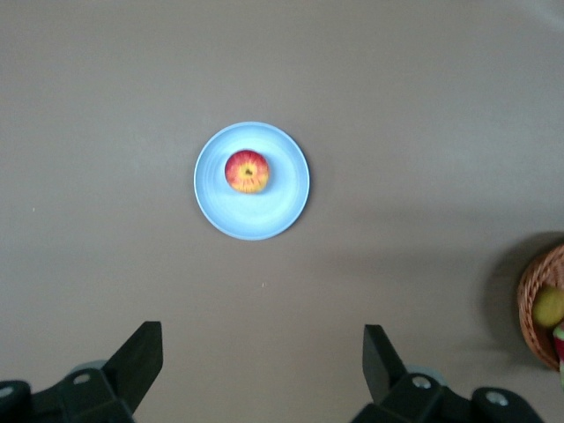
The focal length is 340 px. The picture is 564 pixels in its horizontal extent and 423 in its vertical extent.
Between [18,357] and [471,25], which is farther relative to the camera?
[18,357]

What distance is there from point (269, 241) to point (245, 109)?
0.778 ft

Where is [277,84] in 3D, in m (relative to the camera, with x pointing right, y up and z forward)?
(-0.013, 0.228, 0.593)

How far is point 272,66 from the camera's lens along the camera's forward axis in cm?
59.0

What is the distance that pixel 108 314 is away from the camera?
0.655 metres

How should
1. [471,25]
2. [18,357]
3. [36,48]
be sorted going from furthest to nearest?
[18,357] → [36,48] → [471,25]

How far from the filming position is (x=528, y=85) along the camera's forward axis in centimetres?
57.1

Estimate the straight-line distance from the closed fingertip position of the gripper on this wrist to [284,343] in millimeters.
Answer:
509

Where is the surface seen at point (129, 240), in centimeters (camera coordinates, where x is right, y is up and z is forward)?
(-29.0, -4.6, 63.7)

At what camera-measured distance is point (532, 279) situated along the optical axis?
1.761ft

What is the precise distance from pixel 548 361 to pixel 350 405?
0.342 m

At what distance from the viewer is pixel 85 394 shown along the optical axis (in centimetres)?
9.7

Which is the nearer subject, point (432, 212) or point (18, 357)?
point (432, 212)

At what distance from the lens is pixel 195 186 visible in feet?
1.955

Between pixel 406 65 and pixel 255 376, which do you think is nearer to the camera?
pixel 406 65

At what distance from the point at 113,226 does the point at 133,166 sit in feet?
0.387

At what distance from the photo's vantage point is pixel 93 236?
64.0cm

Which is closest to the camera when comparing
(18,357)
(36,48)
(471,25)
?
(471,25)

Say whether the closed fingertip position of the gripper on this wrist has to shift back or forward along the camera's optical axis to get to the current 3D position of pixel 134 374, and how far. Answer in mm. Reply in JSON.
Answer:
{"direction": "back", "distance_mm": 42}

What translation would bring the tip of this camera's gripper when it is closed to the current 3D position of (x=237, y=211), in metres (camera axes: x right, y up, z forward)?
(-0.074, 0.068, 0.447)

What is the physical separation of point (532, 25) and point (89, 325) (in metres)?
0.956

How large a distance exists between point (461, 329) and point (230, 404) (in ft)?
1.508

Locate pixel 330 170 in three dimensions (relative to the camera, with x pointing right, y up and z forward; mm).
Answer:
(81, 79, 603)

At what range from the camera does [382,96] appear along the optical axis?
585mm

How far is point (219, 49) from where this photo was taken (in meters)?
0.592

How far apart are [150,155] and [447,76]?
1.764 ft

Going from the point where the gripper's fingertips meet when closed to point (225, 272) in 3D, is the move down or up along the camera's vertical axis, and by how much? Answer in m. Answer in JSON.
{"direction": "down", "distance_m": 0.044}
